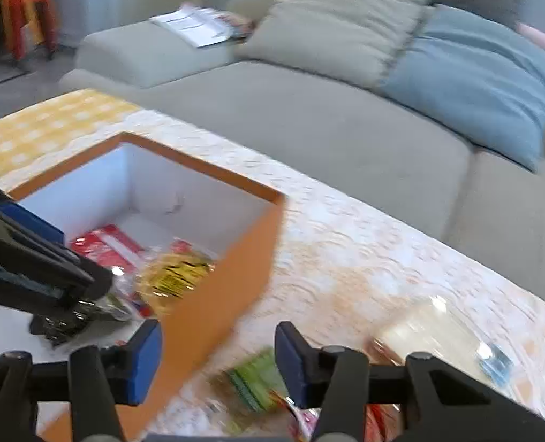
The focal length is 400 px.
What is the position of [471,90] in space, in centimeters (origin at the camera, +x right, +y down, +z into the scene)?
(48.2, -31.1, 84.0)

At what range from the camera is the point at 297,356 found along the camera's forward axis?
101 millimetres

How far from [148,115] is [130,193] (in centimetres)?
30.9

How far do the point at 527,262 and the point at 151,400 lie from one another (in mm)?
584

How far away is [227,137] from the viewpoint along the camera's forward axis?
71.6 centimetres

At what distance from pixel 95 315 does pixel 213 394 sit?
0.451 feet

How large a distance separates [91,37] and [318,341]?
998 mm

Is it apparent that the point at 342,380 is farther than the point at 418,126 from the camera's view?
No

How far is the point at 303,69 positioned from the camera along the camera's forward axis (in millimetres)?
1022

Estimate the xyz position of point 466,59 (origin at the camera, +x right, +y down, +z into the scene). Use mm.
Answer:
(506, -412, 885)

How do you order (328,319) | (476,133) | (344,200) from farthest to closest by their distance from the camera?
(476,133) > (344,200) > (328,319)

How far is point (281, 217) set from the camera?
36.9 centimetres

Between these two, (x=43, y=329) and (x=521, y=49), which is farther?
(x=521, y=49)

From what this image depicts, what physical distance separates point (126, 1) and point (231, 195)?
2.532 meters

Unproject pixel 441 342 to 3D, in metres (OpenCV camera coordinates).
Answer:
(0.162, 0.112, 0.344)

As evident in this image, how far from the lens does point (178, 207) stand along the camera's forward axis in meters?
0.444

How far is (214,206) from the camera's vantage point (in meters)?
0.417

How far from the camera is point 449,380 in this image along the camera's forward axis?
78 mm

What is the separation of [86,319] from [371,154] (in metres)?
0.566

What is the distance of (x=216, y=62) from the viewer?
106.6 cm

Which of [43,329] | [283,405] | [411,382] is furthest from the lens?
[43,329]

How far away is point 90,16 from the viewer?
209.0 cm

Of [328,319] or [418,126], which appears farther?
[418,126]
